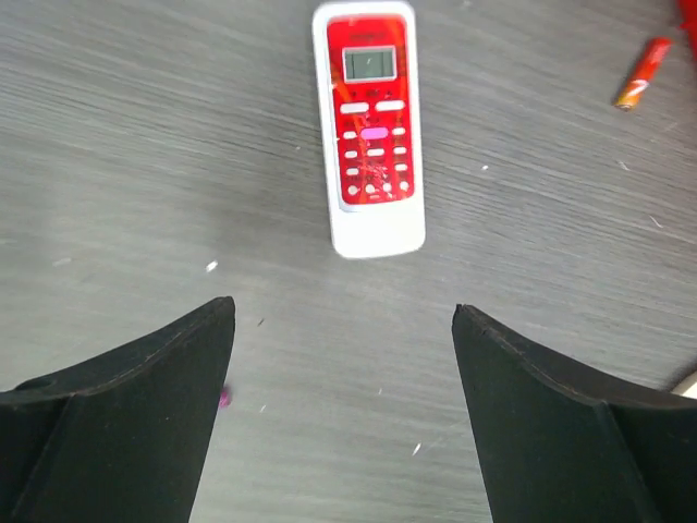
camera depth of the remote control at column 370, row 124: 22.6 centimeters
distance from camera to the spot at pixel column 555, row 387: 7.8 centimeters
the red battery at column 643, row 73 camera range: 25.1 centimeters
the spot at pixel column 88, row 55 observed depth: 21.2 centimeters
distance from camera to the spot at pixel column 583, row 134: 26.2 centimeters
direct distance the spot at pixel column 528, row 22–the spot at pixel column 387, row 372: 22.6 centimeters
range to the spot at pixel column 620, row 116: 26.4 centimeters
